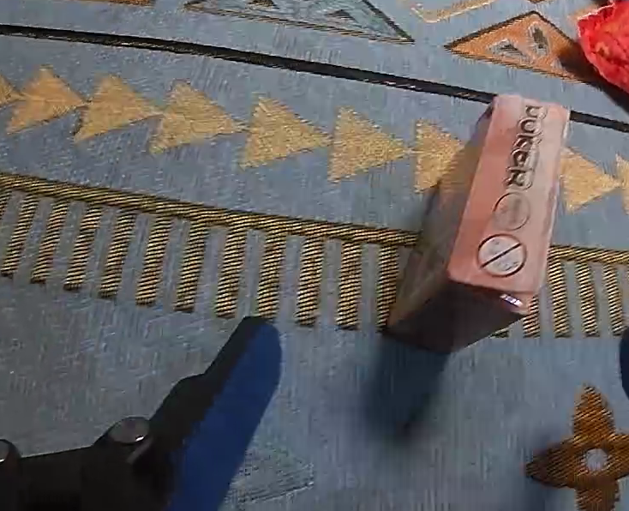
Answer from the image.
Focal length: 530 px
Along the camera's viewing axis, point column 266, row 69 is 0.17 meters out.
The camera is separated from point column 176, row 95 by 0.16 meters.
Between point column 266, row 69 and point column 176, row 95, the distance is 0.03 meters.
Between point column 439, row 300 and point column 204, row 355, the lens is nearest to point column 439, row 300.
Point column 580, row 262 sits 0.15 meters from the camera.
From the camera's viewpoint, the closer of point column 99, row 173 and point column 263, row 374 is point column 263, row 374.
Taking depth into account, point column 580, row 262 and point column 263, row 374 are 0.11 meters apart.
The vector from point column 99, row 173 to point column 204, row 355 has a length of 0.06 meters.
